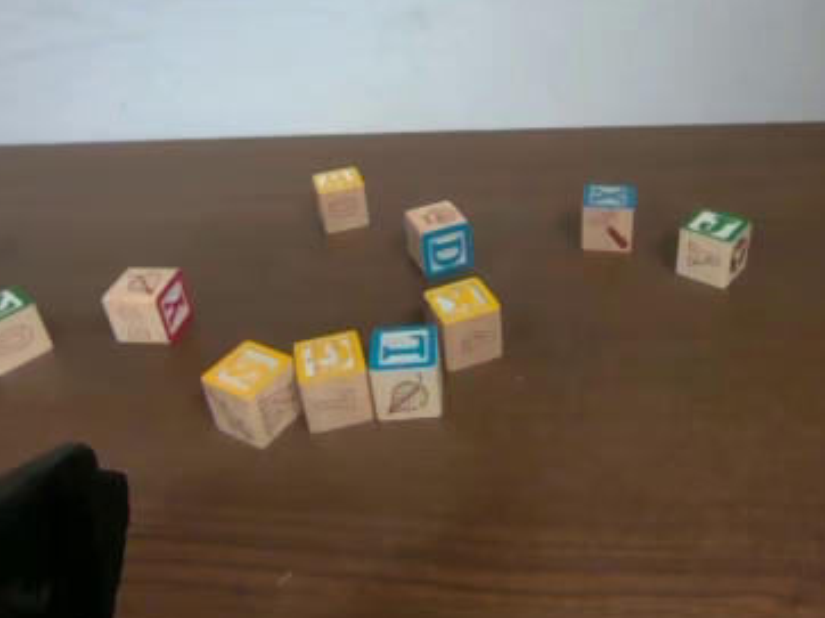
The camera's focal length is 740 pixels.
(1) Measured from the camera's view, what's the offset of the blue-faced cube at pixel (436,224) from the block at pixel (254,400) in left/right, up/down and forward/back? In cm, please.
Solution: Right: 7.4 centimetres, up: 7.5 centimetres, forward: 11.7 centimetres.
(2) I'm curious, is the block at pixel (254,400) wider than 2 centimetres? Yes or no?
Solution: Yes.
